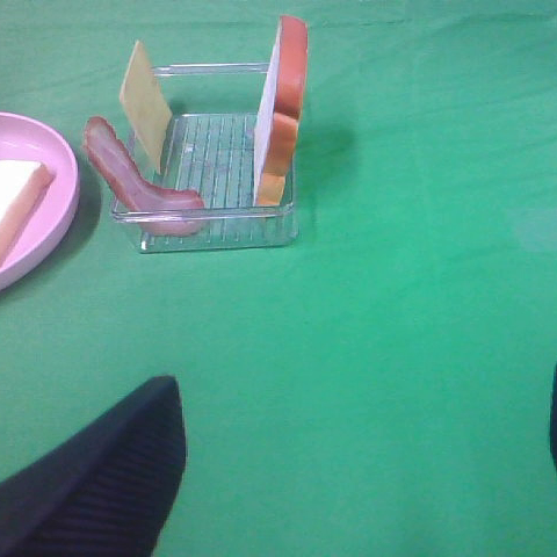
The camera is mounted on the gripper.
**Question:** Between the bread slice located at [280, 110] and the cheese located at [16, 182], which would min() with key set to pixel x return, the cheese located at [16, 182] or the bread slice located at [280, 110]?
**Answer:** the cheese

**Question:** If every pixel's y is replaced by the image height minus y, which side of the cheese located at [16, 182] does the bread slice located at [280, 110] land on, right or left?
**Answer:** right

